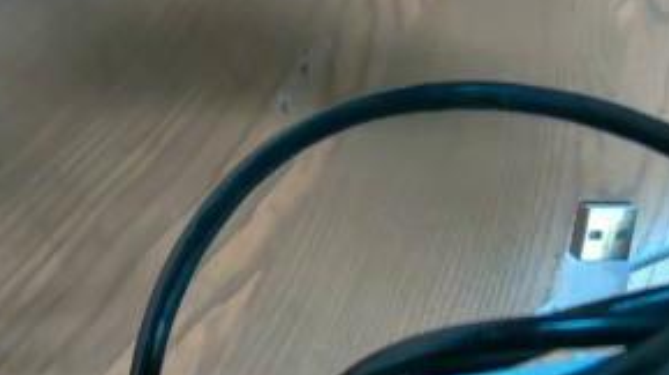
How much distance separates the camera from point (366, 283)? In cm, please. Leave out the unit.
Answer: 40.9
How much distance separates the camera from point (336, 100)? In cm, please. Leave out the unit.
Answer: 47.0
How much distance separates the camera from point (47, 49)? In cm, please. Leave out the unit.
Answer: 37.5
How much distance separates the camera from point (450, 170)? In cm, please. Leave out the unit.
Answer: 49.3
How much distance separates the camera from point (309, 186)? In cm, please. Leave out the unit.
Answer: 42.2
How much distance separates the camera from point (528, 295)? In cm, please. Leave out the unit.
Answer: 47.4
